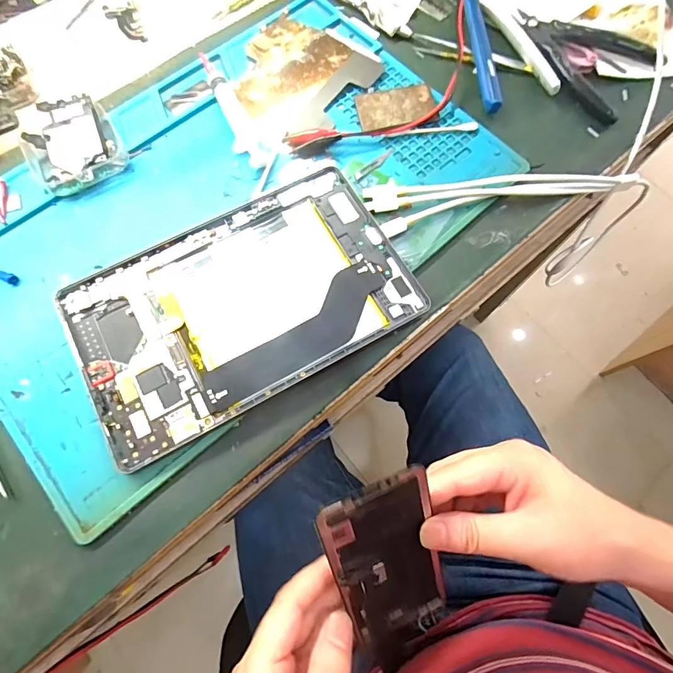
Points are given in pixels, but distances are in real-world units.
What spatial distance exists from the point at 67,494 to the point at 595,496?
297 mm

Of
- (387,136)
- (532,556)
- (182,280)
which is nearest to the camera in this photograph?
(532,556)

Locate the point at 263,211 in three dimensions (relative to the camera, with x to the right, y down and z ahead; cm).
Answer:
(-5.1, -8.6, 28.9)

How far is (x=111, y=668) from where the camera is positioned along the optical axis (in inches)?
33.92

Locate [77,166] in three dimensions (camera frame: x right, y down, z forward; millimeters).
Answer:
(-179, -118, 290)

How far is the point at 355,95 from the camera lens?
332 mm

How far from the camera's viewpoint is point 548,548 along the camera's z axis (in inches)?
8.85

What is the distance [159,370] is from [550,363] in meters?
1.042

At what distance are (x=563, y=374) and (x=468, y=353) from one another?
62.1 cm

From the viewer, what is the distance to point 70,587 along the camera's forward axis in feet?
0.732

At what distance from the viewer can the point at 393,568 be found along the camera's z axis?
26.0 centimetres

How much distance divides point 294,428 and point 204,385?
0.059 metres

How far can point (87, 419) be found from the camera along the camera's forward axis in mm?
252

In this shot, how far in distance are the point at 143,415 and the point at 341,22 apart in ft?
1.146

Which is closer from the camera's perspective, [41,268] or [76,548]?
[76,548]

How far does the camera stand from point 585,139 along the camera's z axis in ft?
1.067

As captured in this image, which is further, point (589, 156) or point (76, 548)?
point (589, 156)

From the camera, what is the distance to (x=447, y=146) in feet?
1.040

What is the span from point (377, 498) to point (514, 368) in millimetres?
950

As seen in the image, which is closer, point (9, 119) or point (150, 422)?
point (150, 422)

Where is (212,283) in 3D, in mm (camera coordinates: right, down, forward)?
(-81, -34, 274)

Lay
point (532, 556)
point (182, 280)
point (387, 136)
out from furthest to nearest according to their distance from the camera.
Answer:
point (387, 136) > point (182, 280) > point (532, 556)

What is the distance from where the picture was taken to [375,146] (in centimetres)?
31.6
